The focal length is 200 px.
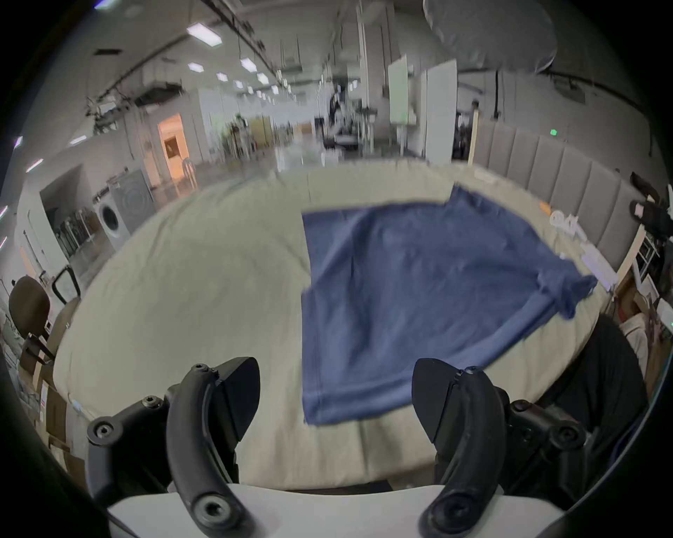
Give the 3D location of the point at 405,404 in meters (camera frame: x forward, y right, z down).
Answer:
(0.166, 0.070, 0.137)

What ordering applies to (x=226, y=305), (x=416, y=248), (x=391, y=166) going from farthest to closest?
(x=391, y=166) → (x=416, y=248) → (x=226, y=305)

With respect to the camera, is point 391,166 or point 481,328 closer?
point 481,328

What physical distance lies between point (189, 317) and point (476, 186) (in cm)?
102.2

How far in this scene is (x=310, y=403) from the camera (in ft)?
0.561

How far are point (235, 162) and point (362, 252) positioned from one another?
18.623ft

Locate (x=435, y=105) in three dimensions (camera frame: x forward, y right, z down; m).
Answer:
(2.115, 1.501, -2.512)

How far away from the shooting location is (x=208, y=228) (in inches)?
18.28

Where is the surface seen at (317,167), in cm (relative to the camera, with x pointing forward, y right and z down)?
(88.0, -9.5, -49.1)

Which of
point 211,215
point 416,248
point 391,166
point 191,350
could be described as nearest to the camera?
point 191,350

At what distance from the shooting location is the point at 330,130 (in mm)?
3369

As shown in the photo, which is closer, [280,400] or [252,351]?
[280,400]

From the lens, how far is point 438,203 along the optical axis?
496 mm

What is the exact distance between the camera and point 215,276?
318mm

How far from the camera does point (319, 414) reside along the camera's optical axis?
163 mm

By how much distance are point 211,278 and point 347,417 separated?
30.8 cm

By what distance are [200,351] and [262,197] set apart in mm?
531

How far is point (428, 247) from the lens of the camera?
1.132ft

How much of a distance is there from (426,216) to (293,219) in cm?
31.7

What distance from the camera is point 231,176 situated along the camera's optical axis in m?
3.206

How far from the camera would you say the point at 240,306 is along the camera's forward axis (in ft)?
0.877

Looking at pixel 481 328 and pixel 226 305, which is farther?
pixel 226 305

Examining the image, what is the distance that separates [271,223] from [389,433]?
45.6 centimetres
